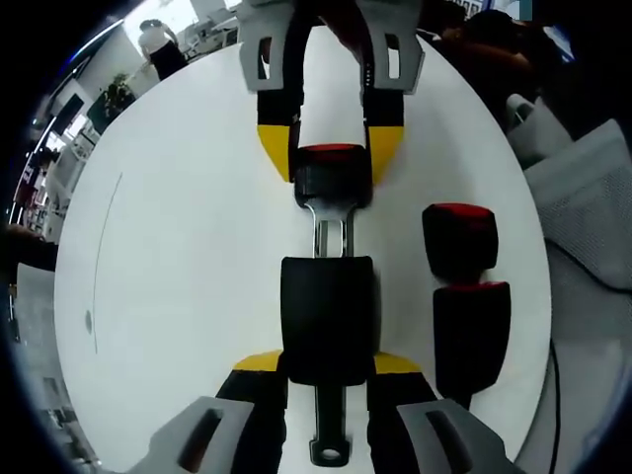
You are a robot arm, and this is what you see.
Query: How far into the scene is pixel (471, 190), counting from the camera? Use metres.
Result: 0.146m.
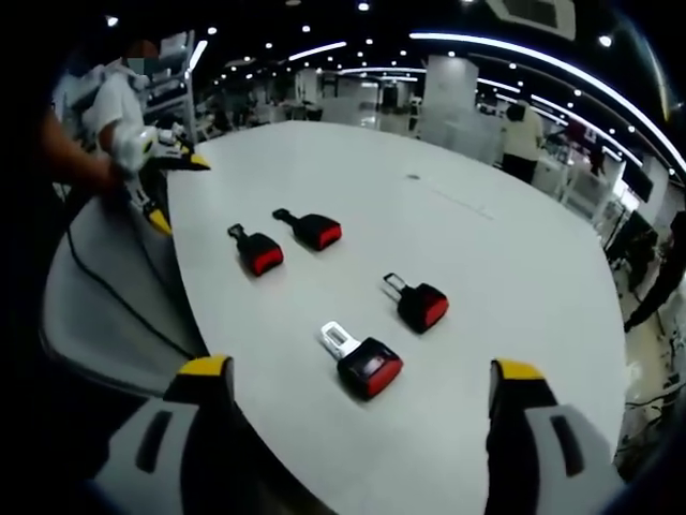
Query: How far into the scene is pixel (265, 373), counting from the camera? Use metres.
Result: 0.199m.
